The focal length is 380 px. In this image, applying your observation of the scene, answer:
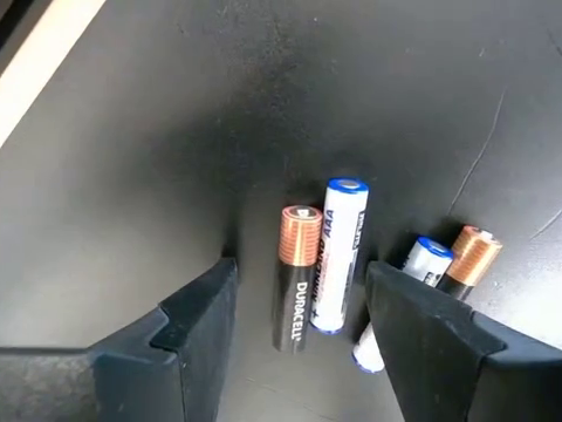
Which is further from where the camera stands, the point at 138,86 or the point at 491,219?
the point at 491,219

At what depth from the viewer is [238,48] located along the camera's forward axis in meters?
0.08

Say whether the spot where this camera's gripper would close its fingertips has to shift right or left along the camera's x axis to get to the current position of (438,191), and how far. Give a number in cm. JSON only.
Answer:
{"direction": "right", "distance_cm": 3.4}

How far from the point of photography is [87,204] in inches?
3.74

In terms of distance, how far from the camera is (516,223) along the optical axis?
0.345ft

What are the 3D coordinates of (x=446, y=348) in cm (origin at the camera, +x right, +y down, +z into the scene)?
(2.9, 2.4, 6.7)

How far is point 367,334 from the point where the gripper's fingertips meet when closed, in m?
0.03

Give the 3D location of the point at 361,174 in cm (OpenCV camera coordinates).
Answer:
(2.0, -0.9, 9.7)

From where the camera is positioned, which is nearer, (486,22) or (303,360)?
(486,22)

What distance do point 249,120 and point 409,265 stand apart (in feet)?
0.19

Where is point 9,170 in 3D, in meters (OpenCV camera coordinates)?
(-0.067, -0.010, 0.090)

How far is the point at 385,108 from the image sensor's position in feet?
0.29

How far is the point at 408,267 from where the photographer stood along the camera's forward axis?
103 millimetres

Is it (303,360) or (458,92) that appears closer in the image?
(458,92)

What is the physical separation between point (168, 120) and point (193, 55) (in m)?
0.02

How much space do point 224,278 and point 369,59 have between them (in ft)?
0.20

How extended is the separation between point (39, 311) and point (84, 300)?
0.01 m

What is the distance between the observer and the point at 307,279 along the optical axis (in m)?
0.10

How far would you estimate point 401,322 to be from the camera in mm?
84

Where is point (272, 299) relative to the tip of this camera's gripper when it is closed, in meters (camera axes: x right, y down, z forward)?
(-0.009, 0.006, 0.001)

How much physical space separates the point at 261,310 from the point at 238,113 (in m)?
0.06

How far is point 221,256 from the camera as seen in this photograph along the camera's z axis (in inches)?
4.13

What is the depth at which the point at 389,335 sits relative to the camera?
91mm

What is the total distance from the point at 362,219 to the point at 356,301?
30 mm

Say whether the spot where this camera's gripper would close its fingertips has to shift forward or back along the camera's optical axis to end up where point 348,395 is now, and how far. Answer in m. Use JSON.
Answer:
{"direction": "forward", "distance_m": 0.021}
